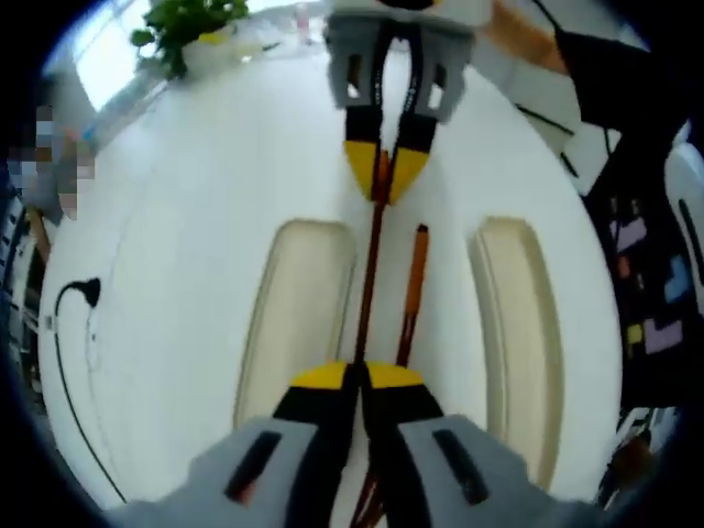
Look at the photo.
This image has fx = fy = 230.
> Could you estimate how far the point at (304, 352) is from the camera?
around 12.1 centimeters
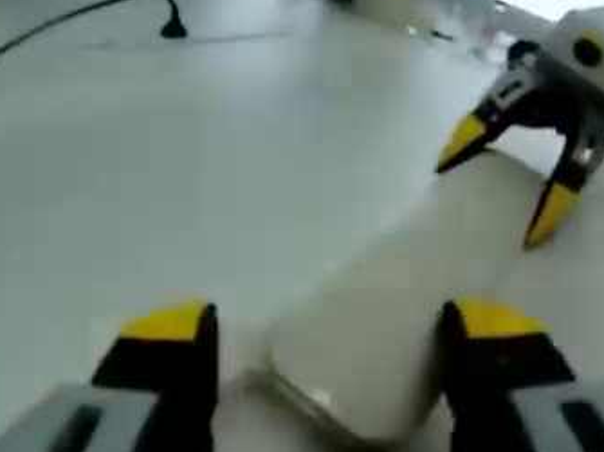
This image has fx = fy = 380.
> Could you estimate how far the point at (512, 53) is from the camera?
around 63.5 centimeters
